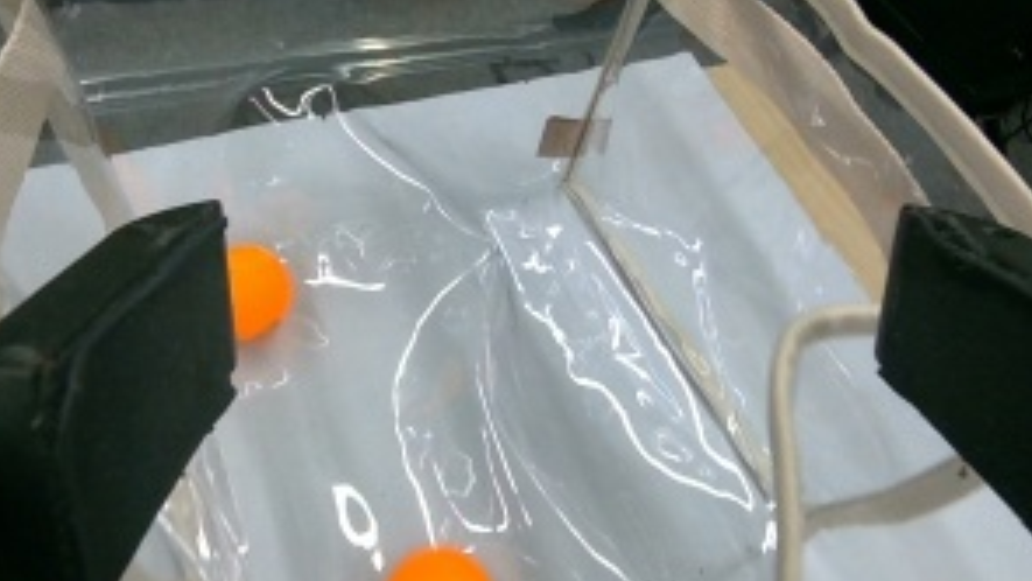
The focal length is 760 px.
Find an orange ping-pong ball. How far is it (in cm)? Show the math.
Position in the image: (260, 271)
Edge pixels: (260, 246), (260, 334)
Apparent span = 334 − 246 = 88 px
True span ≈ 3.8 cm
Distance = focal length × true span ÷ apparent span = 760 × 3.8 ÷ 88 = 32.8 cm
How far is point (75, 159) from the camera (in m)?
0.258
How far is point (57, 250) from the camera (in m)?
0.346
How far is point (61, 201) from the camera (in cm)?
36.2
